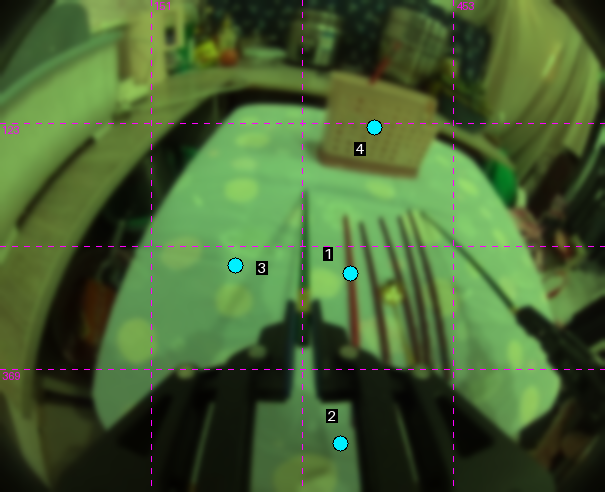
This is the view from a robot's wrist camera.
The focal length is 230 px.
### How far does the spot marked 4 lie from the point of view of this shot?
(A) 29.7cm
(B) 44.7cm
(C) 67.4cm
(A) 29.7cm

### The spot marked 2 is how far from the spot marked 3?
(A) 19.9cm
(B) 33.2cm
(A) 19.9cm

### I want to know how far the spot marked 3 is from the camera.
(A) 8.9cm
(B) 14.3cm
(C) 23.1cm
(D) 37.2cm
(C) 23.1cm

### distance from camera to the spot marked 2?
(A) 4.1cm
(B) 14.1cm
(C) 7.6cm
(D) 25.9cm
(B) 14.1cm

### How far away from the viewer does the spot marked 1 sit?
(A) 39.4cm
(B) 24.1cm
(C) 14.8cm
(B) 24.1cm

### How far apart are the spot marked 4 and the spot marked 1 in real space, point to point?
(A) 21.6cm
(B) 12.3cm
(A) 21.6cm

